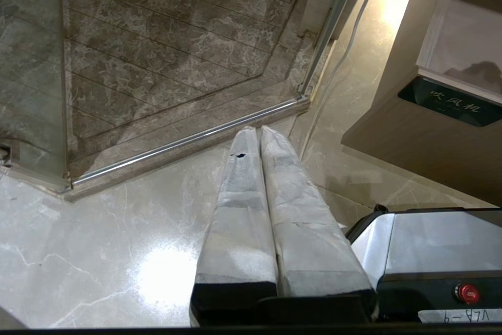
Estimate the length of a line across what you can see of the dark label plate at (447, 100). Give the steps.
True size ~ 9.4 cm
Edge pixels: (405, 85), (499, 120)
Size in pixels = sqrt((499 - 405)**2 + (120 - 85)**2) = 100 px
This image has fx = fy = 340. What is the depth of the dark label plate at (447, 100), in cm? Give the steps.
Depth = focal length * true size / size in pixels = 340 * 9.4 / 100 = 32.0 cm
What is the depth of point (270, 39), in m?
0.809
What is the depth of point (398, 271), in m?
0.451
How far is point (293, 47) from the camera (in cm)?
80.5
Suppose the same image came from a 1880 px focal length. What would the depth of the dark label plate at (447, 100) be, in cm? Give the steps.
Depth = focal length * true size / size in pixels = 1880 * 9.4 / 100 = 176.7 cm
